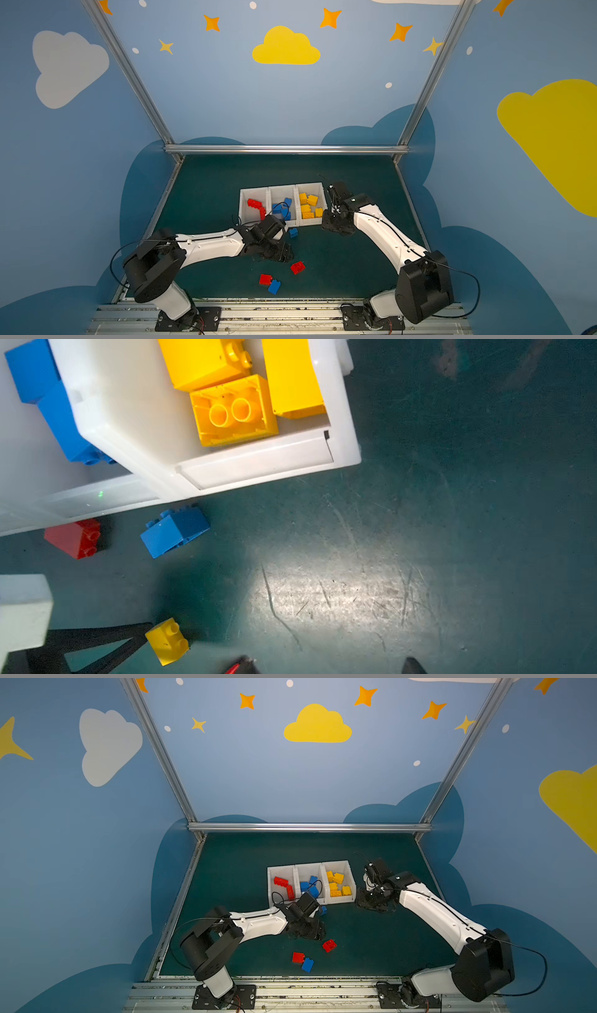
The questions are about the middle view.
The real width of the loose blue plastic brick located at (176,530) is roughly 0.025 m.
